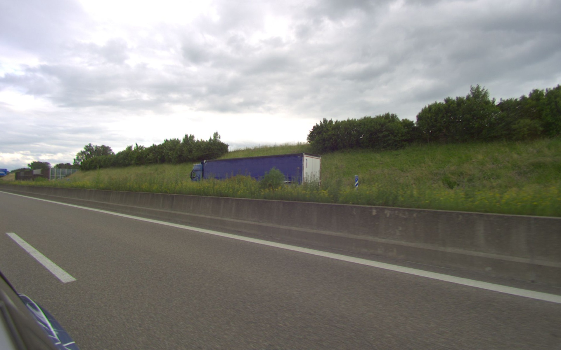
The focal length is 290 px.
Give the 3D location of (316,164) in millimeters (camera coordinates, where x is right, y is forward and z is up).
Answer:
(3098, 22490, 677)

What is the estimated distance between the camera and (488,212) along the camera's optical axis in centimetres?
462

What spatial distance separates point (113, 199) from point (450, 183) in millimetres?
28136

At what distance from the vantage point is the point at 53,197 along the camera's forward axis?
22.1m

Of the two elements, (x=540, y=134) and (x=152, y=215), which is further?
(x=540, y=134)

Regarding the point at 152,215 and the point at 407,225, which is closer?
the point at 407,225

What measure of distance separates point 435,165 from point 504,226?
31349 millimetres

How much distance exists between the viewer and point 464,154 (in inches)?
1286

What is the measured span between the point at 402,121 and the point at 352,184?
36.6 metres

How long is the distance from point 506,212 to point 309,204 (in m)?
3.58

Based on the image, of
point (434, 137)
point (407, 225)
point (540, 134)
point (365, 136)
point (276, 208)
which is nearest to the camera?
point (407, 225)

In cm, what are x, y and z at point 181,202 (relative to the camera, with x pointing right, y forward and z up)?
(-333, 1028, -99)

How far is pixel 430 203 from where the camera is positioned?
5475 millimetres

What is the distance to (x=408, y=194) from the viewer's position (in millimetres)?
6352

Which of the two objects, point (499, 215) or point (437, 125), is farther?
point (437, 125)

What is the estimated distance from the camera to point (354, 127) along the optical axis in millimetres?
44770

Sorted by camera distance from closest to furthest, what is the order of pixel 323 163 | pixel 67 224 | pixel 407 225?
1. pixel 407 225
2. pixel 67 224
3. pixel 323 163

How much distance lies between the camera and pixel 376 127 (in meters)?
41.6

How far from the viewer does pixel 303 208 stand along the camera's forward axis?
683 cm

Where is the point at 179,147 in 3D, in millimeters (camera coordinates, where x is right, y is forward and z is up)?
(-24694, 74420, 6565)

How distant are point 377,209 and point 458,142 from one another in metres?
37.2

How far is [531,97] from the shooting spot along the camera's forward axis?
3234 centimetres

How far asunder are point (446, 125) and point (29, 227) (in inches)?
1580
